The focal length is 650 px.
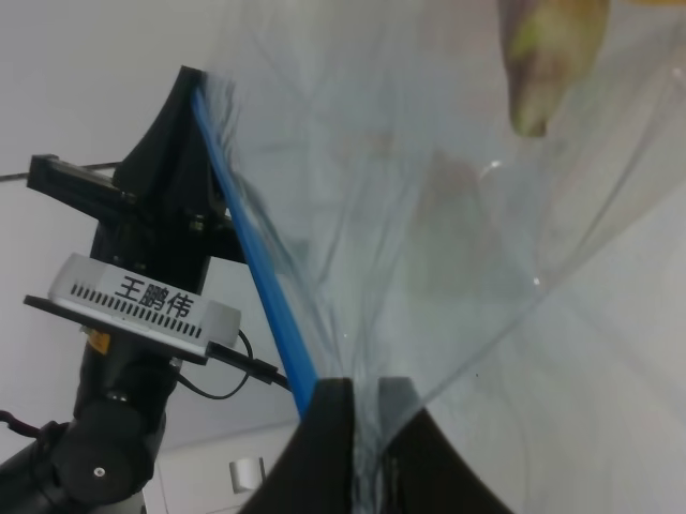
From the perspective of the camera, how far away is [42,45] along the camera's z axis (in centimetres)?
63.0

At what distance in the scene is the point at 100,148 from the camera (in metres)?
0.690

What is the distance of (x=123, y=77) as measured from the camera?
0.657 metres

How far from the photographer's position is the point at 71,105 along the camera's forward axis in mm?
662

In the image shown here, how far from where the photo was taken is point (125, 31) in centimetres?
63.6

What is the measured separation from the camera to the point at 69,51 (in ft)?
2.088

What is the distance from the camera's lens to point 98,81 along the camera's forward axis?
655 millimetres

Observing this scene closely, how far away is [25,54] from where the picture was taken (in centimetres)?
63.1

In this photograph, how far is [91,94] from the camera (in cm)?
66.1
